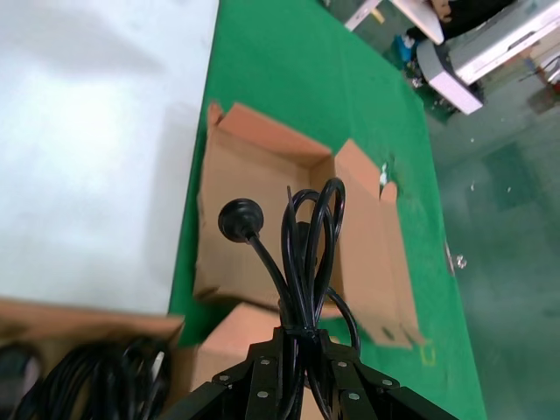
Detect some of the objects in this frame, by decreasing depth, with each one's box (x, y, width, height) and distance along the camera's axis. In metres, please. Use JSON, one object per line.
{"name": "open cardboard box", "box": [194, 103, 229, 244], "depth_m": 0.493}
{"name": "white board", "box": [0, 0, 219, 313], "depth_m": 0.390}
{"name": "open cardboard box", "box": [192, 304, 131, 116], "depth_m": 0.322}
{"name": "open cardboard box", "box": [0, 298, 192, 108], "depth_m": 0.261}

